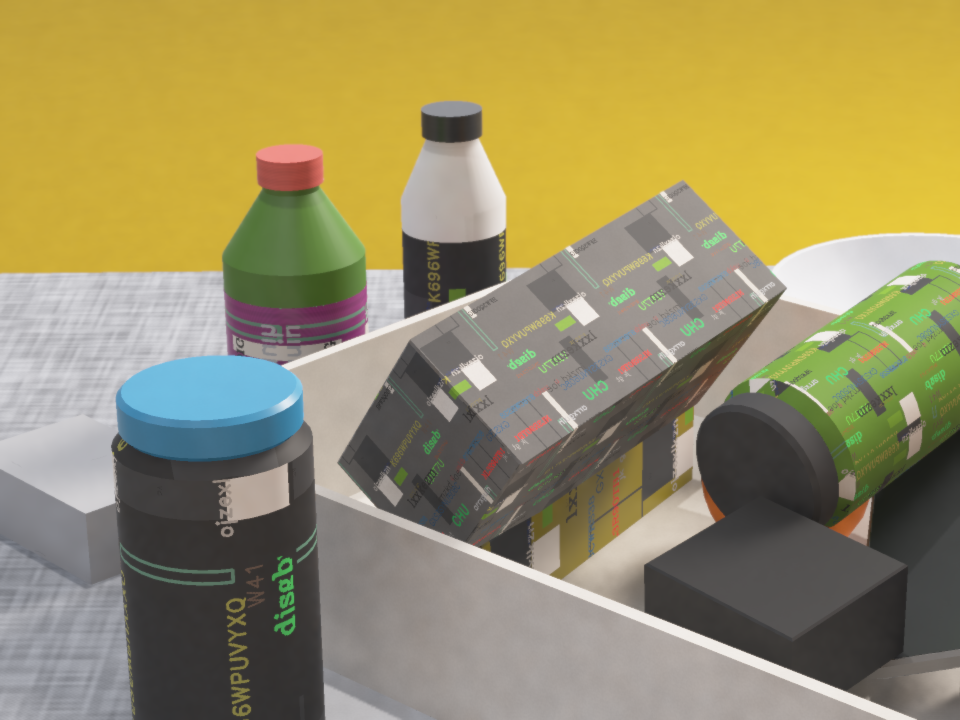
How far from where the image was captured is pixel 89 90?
4.270 metres

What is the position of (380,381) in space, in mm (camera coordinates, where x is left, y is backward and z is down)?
(45, -1051, 10)

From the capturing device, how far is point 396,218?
3.516 m

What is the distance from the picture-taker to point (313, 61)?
445.3 cm

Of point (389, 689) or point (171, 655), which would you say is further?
point (389, 689)

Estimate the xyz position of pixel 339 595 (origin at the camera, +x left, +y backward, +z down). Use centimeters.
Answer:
(5.4, -89.1, 9.1)

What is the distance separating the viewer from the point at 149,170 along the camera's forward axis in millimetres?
3776

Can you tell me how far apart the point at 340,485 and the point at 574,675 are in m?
0.260

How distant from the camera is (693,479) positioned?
1066mm

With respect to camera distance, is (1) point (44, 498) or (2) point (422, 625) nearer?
(2) point (422, 625)

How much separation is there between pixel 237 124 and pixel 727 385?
2.996 m

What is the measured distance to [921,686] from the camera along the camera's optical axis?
883 mm

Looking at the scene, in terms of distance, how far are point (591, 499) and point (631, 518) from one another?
4.3cm

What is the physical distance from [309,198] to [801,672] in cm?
35.1

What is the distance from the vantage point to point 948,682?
88.6 cm

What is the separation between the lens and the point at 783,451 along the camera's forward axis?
34.03 inches

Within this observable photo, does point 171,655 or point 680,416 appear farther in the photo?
point 680,416
